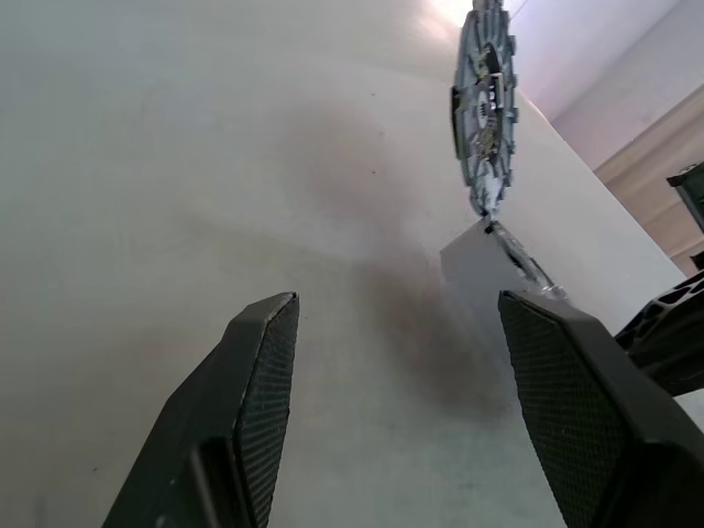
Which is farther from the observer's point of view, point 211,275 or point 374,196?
point 374,196

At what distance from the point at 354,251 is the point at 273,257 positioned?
0.150 feet

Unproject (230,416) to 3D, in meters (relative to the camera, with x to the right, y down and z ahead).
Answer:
(-0.018, 0.021, 0.061)

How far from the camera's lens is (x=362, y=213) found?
22.7cm

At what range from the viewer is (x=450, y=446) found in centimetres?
16.9

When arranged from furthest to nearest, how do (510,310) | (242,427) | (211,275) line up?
(211,275), (510,310), (242,427)

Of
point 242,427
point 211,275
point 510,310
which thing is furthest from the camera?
point 211,275

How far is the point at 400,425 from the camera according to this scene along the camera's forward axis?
16.1 centimetres

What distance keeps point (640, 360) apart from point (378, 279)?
11.3cm

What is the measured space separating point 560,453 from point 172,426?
2.50 inches

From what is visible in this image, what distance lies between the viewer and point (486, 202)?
193 mm

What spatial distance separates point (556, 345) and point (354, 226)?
150 millimetres

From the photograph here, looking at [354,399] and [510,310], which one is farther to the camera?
[354,399]

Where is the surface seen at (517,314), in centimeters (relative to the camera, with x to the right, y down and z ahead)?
(3.6, 1.0, 9.6)

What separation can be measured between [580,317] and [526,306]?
1.4 cm

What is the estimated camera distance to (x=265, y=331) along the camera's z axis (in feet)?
0.253

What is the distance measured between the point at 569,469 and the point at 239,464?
0.053 m

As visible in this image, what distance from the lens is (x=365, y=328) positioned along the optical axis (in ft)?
0.588

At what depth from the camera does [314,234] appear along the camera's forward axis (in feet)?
0.643

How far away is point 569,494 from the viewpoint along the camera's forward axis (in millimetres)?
72

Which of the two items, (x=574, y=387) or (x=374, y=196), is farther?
(x=374, y=196)

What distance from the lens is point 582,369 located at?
0.221 feet

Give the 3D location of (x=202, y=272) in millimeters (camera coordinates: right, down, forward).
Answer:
(-54, 1, 150)
